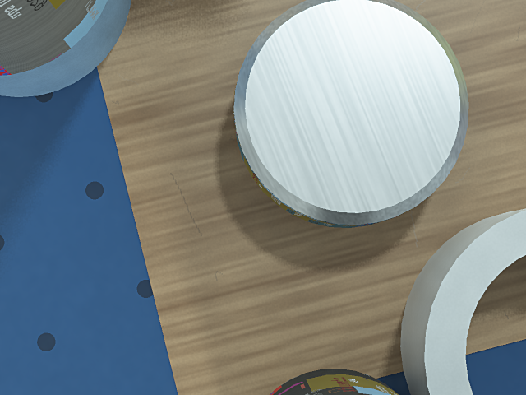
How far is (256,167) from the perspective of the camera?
32.4 cm

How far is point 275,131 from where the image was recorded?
0.32 meters

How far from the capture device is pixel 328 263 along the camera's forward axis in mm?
354

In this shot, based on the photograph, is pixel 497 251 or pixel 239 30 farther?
pixel 239 30

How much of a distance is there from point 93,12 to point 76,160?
0.225 feet

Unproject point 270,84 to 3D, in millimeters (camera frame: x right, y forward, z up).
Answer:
(3, 324, 40)

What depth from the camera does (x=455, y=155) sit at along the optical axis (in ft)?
1.07

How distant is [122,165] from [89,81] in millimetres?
36

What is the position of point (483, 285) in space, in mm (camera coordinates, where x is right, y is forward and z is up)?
(75, 307, -30)

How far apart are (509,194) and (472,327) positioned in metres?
0.05

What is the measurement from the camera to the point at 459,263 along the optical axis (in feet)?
1.01

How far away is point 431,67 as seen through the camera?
0.33 meters

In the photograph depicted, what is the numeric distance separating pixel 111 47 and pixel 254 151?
3.11 inches

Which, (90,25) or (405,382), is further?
(405,382)

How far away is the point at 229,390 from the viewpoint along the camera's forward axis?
35.0cm

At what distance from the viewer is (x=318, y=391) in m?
0.29

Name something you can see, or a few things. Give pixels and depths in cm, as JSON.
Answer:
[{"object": "can", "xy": [350, 111], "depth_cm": 32.3}]

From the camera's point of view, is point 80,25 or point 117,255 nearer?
point 80,25
